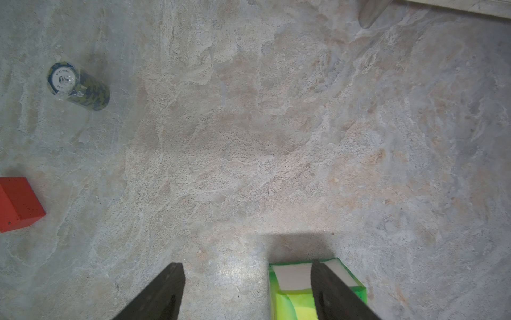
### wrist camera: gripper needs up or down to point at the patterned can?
up

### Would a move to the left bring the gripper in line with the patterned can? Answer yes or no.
yes

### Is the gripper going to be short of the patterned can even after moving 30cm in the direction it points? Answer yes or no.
no

